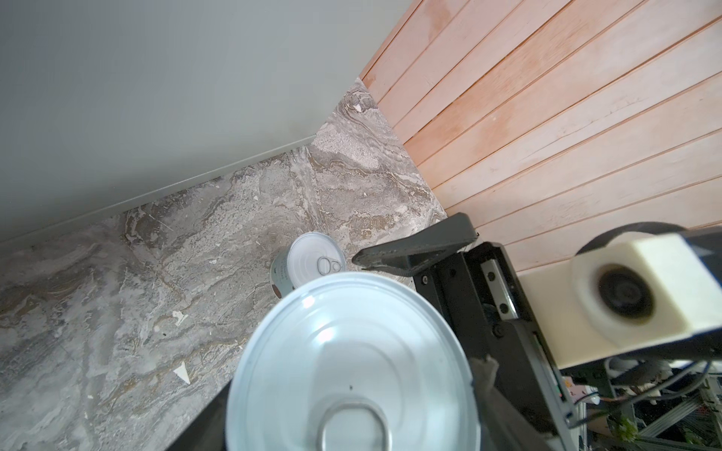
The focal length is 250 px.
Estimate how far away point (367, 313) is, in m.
0.09
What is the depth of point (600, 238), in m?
0.12
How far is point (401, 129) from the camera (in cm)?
65.4
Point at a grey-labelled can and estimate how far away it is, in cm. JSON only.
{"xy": [316, 259], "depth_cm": 29.2}
